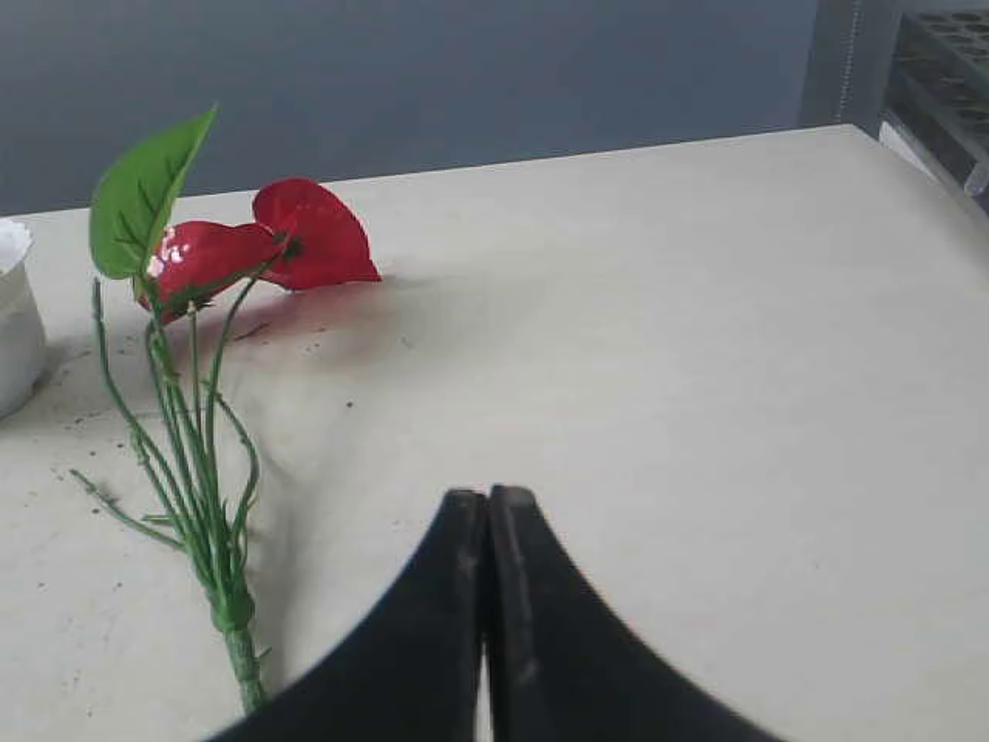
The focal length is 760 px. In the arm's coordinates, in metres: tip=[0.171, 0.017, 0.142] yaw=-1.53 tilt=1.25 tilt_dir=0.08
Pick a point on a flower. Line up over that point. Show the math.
Flower: at (328, 254)
Where the gripper would land: below the image
Gap right in the image ≈ -0.127 m
Gap up in the image ≈ 0.374 m
Image right, in the arm's axes = (cos(yaw), sin(yaw)) = (cos(-1.53), sin(-1.53)) = (0.041, -0.999)
Image up, in the arm's axes = (-sin(yaw), cos(yaw)) = (0.999, 0.041)
Move = gap right × image right + gap up × image up = -0.127 × (0.041, -0.999) + 0.374 × (0.999, 0.041) = (0.368, 0.142) m
New position = tip + move = (0.171, 0.017) + (0.368, 0.142) = (0.539, 0.159) m
Distance to move = √(0.368² + 0.142²) = 0.394 m
Lined up before moving (within 0.02 m)? 0.394 ≥ 0.02, so no
